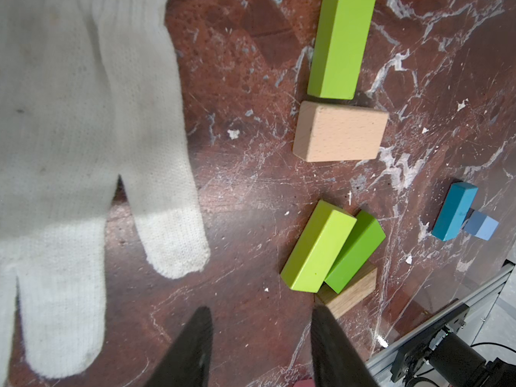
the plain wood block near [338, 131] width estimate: 3 centimetres
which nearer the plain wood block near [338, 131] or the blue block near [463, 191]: The plain wood block
